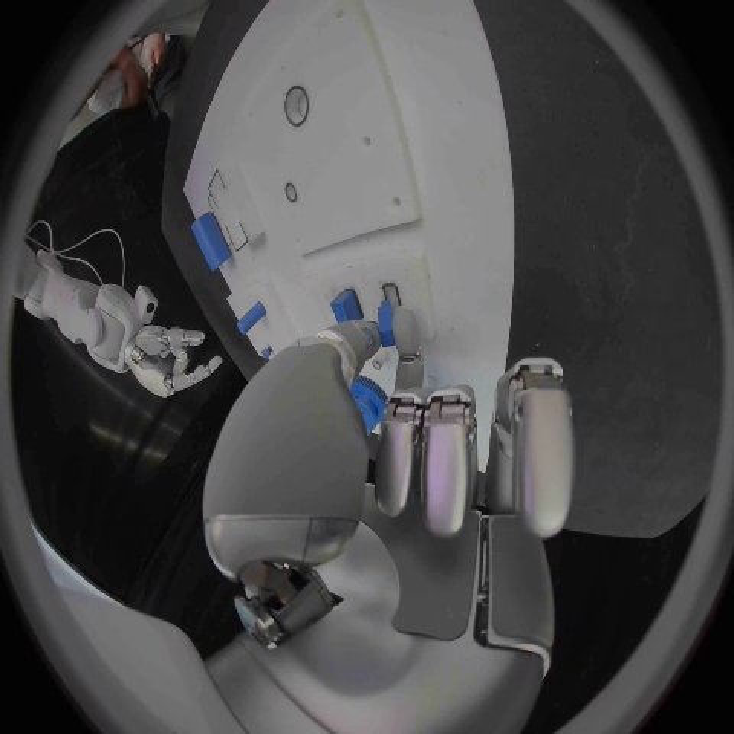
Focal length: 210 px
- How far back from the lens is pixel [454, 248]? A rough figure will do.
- approx. 11 cm
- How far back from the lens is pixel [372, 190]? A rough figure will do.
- approx. 10 cm
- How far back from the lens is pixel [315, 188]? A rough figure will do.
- approx. 11 cm
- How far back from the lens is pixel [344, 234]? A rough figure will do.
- approx. 13 cm
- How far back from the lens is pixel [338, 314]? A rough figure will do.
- approx. 15 cm
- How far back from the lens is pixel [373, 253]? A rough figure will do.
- approx. 13 cm
